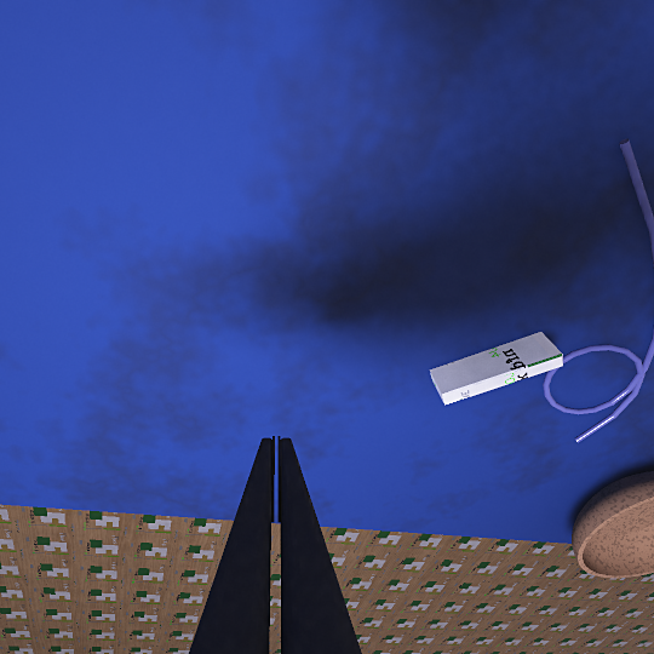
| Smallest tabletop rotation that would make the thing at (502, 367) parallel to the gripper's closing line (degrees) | 23 |
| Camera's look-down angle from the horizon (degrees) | 55 |
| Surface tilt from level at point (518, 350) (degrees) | 90 |
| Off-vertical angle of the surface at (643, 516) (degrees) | 90 |
